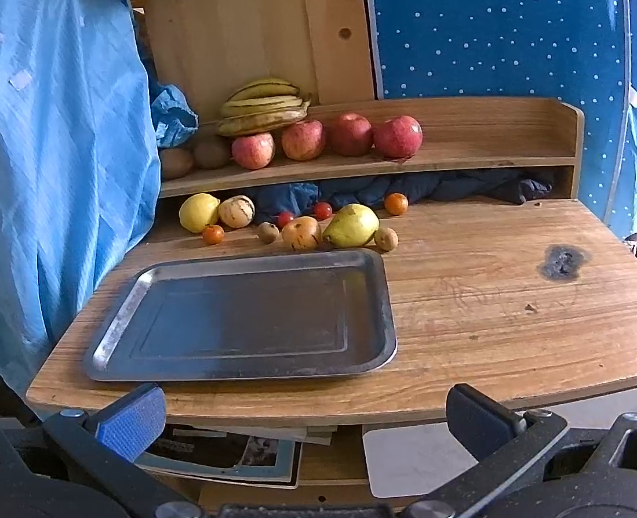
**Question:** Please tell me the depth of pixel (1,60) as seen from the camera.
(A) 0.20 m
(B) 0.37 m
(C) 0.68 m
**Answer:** (B)

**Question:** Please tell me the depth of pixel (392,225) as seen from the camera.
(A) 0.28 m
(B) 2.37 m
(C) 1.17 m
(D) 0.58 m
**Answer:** (D)

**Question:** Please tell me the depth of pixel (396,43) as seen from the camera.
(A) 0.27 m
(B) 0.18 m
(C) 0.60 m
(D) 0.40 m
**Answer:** (C)

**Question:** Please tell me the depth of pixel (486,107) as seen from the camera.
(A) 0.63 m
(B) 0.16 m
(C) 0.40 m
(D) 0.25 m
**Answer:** (A)

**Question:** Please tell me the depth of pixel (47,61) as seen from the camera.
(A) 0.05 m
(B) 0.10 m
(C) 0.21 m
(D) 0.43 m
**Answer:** (D)

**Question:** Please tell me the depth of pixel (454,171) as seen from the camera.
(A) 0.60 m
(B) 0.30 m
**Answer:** (A)

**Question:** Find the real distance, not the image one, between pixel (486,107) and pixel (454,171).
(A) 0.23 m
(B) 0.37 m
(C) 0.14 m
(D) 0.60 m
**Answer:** (C)

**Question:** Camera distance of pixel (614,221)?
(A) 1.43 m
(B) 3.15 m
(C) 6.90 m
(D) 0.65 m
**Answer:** (D)

